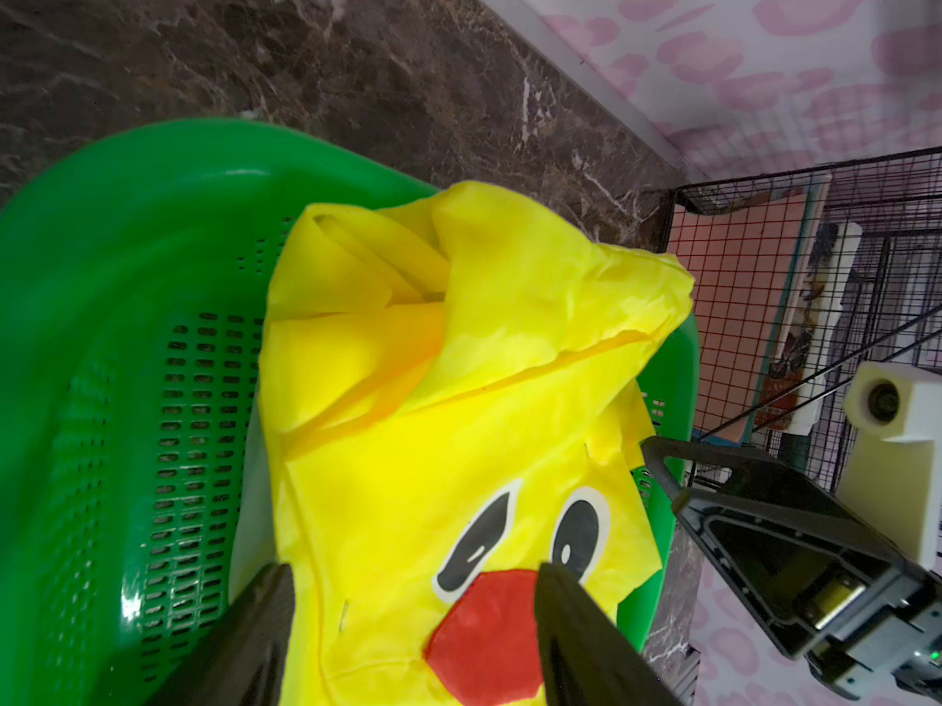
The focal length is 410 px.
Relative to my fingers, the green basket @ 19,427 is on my left.
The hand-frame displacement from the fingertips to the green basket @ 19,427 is 8.1 cm to the left, 3.7 cm up and 0.7 cm forward.
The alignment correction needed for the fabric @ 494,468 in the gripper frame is 3.1 cm to the right and 2.5 cm down.
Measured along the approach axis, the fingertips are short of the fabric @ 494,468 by 6.4 cm.
